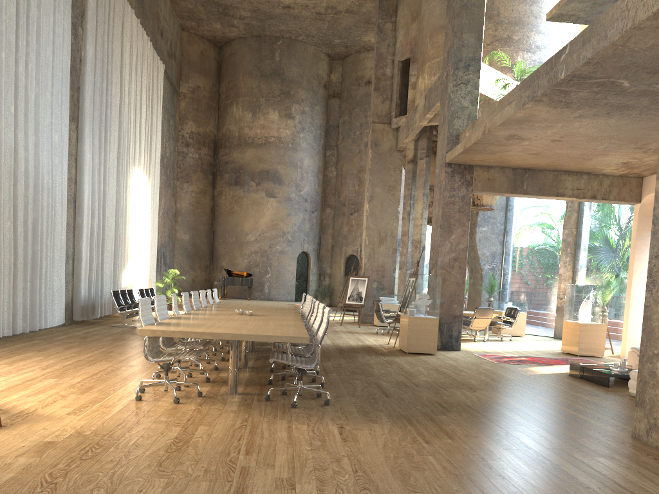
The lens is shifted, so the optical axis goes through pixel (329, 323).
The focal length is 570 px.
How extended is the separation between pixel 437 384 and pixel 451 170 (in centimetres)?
567

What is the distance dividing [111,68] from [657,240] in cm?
1396

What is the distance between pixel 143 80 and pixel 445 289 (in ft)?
39.3

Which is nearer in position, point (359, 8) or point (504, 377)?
point (504, 377)

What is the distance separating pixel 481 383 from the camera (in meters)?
7.94

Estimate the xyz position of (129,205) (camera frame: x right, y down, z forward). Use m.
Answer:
(-5.85, -3.46, 16.57)

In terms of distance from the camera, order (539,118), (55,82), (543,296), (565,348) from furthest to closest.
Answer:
(543,296), (565,348), (55,82), (539,118)

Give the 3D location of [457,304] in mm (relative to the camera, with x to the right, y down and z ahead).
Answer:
(2665, -394, 11798)

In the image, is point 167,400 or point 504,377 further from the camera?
point 504,377

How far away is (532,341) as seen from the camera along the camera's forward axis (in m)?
15.2

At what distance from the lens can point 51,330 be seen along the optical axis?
11.4 m

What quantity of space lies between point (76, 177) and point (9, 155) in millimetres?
3481

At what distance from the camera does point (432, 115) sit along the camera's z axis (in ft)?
47.5

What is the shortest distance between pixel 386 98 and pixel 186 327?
1498cm

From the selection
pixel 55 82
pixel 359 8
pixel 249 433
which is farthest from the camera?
pixel 359 8

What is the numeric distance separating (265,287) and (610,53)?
19.7 metres

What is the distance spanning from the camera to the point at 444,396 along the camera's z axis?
679 cm

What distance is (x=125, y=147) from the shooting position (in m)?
16.0

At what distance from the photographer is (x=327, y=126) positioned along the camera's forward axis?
2638 centimetres

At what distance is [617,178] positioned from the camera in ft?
38.9

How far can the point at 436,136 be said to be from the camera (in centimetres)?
1904

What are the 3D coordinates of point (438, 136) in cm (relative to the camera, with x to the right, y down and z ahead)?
(234, -403, 1215)

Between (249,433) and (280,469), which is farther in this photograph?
(249,433)
